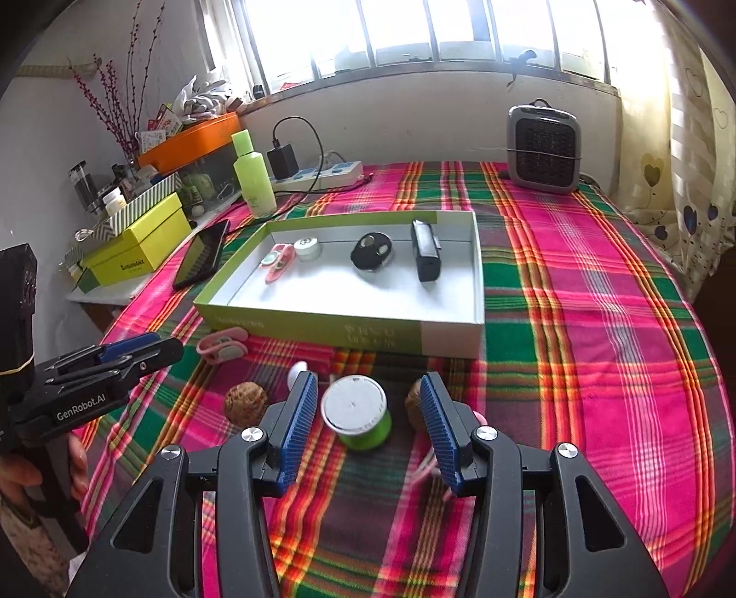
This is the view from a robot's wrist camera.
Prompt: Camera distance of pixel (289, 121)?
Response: 22.6 inches

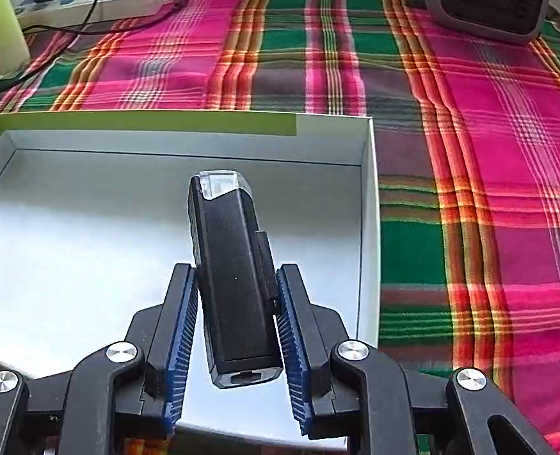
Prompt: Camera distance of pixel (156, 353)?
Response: 3.1 inches

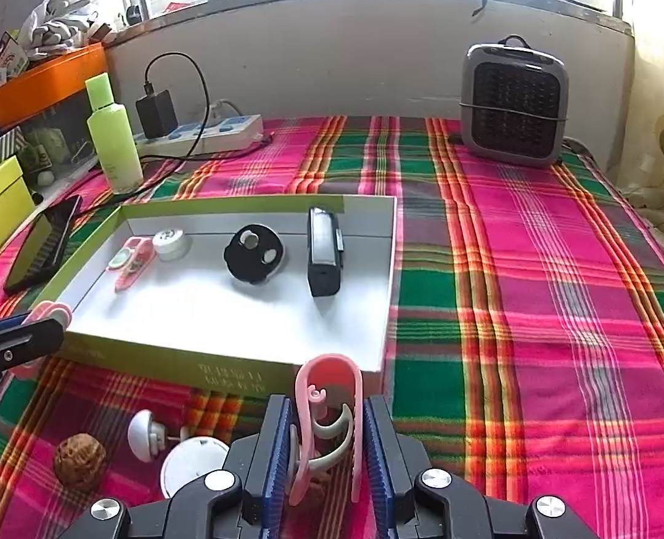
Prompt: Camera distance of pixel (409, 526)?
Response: 2.5 inches

